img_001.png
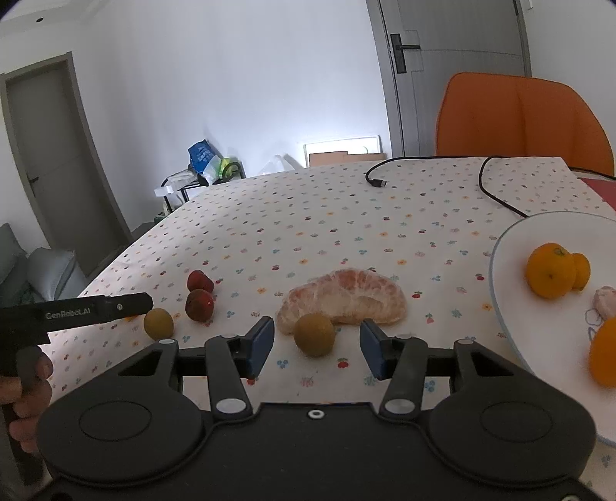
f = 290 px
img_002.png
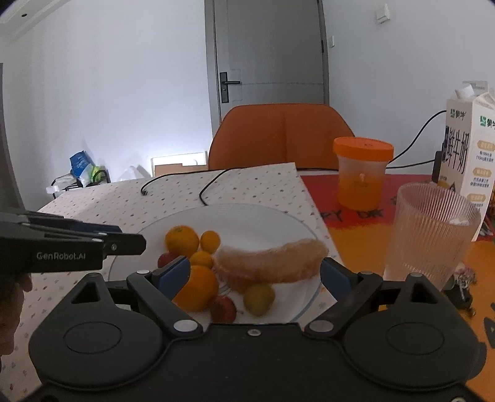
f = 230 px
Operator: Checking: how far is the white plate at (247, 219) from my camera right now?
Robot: Somewhere near 28.3 cm.
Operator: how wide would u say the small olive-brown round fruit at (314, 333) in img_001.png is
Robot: I'd say 2.6 cm.
